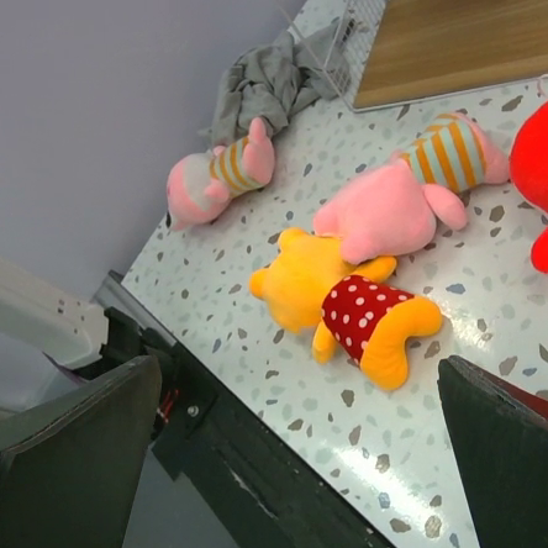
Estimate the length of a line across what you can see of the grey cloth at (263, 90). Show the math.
Physical span ~ 23.1 cm
Endpoints: (212, 123), (341, 43)
Span in the image = sqrt((341 - 212)**2 + (123 - 43)**2) = 152 px
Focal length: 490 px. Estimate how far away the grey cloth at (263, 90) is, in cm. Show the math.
Depth = focal length * physical span / span in the image = 490 * 23.1 / 152 = 74.5 cm
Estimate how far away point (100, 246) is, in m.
0.83
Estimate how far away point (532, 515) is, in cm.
8.9
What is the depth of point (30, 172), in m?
0.71
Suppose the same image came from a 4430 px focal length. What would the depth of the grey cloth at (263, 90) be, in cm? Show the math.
Depth = focal length * physical span / span in the image = 4430 * 23.1 / 152 = 673.2 cm
